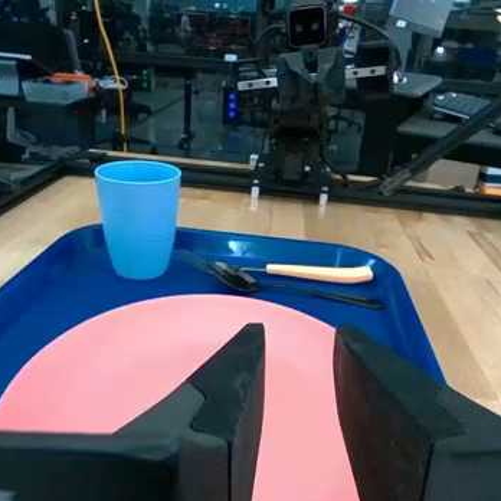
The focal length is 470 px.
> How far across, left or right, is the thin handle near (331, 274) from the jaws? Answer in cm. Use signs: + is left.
-7.0
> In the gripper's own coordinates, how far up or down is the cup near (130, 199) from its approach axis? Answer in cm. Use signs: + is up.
-3.4
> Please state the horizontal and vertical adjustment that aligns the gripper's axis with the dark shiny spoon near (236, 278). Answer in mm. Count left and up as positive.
[29, -119]
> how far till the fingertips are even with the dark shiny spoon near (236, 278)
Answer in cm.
33.7
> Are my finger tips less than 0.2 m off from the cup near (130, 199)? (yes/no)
No.
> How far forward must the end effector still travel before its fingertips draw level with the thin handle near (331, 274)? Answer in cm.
36.1
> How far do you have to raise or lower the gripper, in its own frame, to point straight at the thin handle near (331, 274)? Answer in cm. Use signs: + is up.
-12.3
